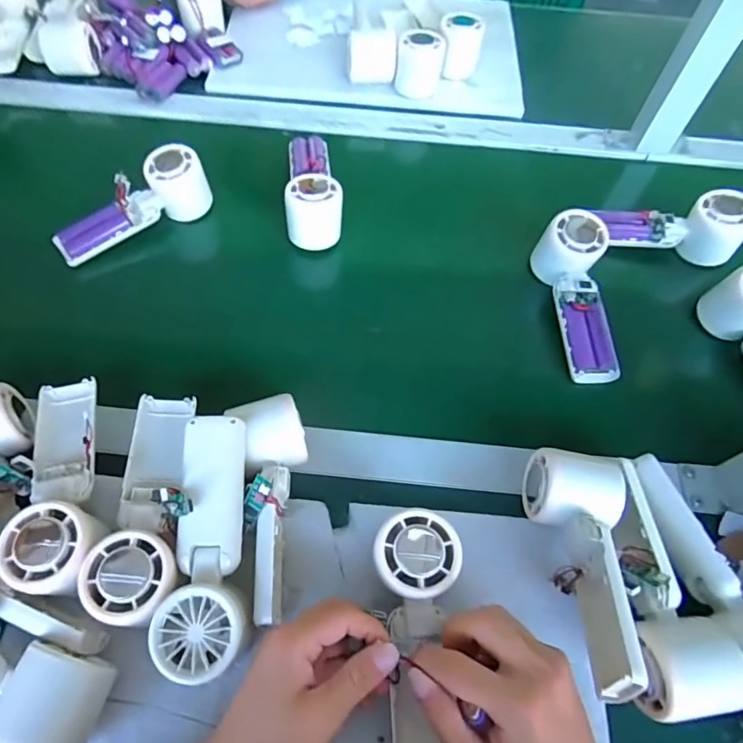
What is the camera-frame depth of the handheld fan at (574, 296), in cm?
49.2
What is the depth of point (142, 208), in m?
0.499
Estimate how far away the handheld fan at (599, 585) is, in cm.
34.9
